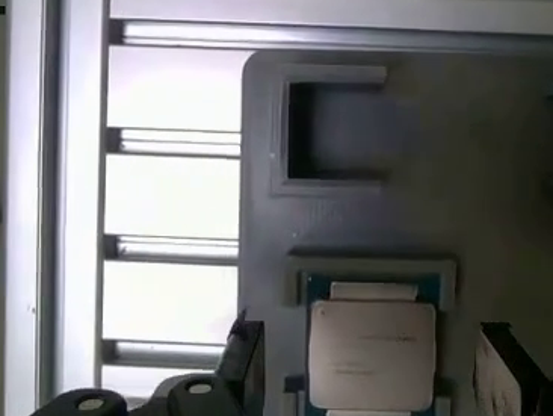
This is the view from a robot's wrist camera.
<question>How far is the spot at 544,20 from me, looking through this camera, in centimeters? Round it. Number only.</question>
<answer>20</answer>
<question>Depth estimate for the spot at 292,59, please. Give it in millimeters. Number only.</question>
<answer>209</answer>
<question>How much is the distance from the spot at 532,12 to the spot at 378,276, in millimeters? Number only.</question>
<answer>109</answer>
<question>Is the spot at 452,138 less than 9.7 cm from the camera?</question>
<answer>nope</answer>
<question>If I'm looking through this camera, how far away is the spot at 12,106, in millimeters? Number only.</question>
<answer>223</answer>
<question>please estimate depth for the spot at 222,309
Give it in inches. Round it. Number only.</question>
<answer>9</answer>
